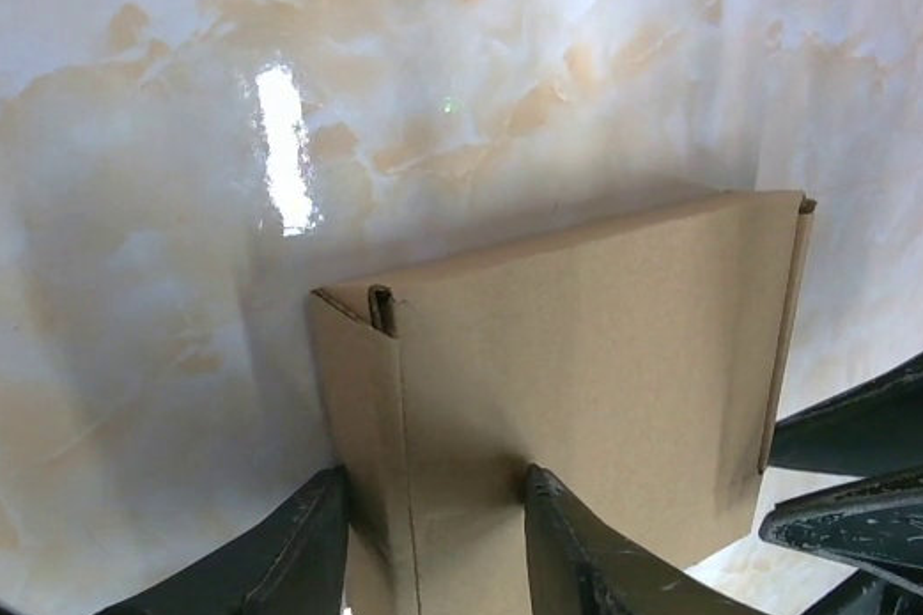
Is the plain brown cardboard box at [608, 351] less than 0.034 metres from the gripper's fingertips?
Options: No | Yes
No
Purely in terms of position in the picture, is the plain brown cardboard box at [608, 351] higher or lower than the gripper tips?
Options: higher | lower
higher
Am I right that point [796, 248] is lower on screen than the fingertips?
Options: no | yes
no
